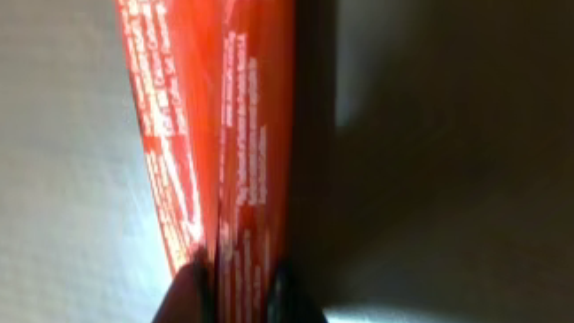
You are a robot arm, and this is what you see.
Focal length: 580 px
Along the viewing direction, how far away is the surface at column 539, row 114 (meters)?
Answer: Maybe 0.08 meters.
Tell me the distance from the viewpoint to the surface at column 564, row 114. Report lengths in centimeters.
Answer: Roughly 8 centimeters.
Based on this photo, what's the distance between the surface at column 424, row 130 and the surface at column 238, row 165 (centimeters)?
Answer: Estimated: 3 centimeters.
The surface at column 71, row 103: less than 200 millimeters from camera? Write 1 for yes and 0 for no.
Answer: 1
